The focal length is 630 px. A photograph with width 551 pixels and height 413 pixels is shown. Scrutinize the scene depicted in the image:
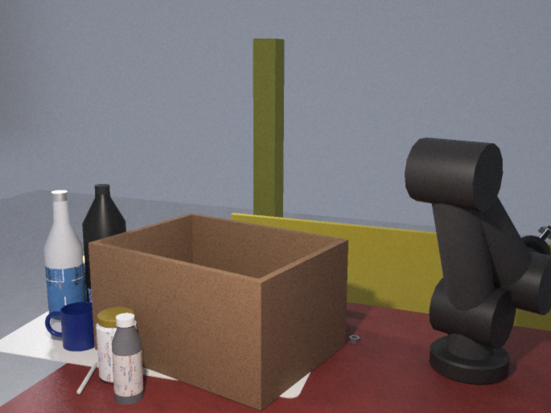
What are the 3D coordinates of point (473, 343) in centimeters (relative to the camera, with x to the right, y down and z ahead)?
(35.4, 24.5, 113.5)

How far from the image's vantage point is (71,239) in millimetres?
1266

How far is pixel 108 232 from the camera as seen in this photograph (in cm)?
126.2

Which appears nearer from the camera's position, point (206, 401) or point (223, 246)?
point (206, 401)

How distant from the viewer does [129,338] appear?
1.028 metres

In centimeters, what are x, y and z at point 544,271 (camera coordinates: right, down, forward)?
(46.9, 11.4, 110.8)

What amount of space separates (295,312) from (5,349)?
598 mm

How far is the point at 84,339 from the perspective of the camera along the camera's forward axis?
4.039 feet

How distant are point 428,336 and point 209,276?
53.7 centimetres

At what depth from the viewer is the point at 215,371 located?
3.514ft

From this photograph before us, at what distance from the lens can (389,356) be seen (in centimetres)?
123.0

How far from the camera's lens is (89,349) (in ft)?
4.070

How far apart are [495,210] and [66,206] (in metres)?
0.816

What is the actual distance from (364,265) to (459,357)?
614 mm

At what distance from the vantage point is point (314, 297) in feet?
3.727

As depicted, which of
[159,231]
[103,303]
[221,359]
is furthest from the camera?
[159,231]

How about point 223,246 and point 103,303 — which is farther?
point 223,246
